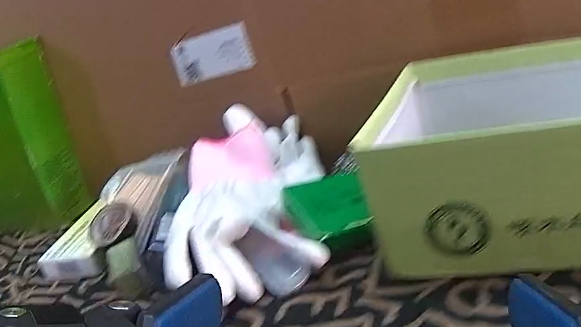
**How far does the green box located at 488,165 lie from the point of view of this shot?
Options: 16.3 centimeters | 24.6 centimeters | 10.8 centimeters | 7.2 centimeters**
24.6 centimeters

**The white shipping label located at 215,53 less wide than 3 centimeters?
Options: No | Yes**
No

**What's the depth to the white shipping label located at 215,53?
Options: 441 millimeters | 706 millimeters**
441 millimeters

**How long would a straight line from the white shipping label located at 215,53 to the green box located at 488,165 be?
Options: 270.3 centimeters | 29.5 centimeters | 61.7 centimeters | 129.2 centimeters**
29.5 centimeters

